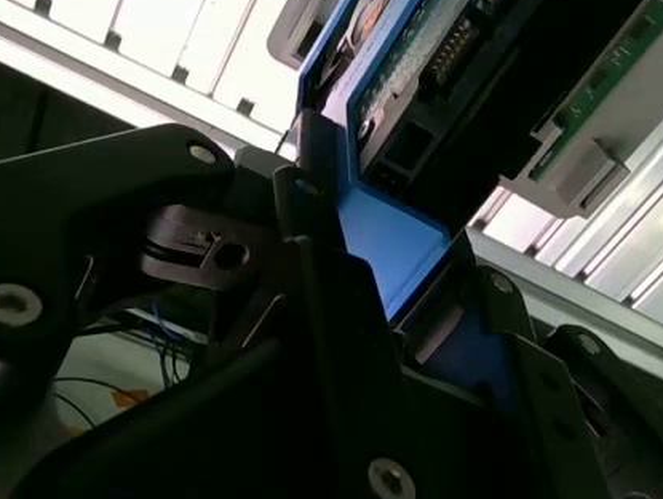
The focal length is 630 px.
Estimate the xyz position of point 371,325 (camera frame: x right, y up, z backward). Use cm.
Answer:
(0.5, -1.0, -8.7)

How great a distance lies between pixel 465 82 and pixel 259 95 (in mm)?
243

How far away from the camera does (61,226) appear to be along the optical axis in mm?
81

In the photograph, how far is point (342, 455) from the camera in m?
0.066

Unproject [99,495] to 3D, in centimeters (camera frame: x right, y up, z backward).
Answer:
(-2.1, -2.2, -5.8)

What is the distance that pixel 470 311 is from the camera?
0.385ft

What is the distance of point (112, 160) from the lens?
0.098 metres

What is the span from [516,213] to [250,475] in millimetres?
344

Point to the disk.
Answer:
(441,40)

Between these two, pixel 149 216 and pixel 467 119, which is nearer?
pixel 149 216

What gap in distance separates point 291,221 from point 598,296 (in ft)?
1.186

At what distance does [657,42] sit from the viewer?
320mm

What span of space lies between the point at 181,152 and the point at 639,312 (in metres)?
0.396

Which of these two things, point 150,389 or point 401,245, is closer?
point 401,245

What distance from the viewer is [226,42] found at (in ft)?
1.096

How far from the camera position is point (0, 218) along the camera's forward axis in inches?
3.05

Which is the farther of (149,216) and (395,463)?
(149,216)

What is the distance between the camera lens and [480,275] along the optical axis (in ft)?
0.403
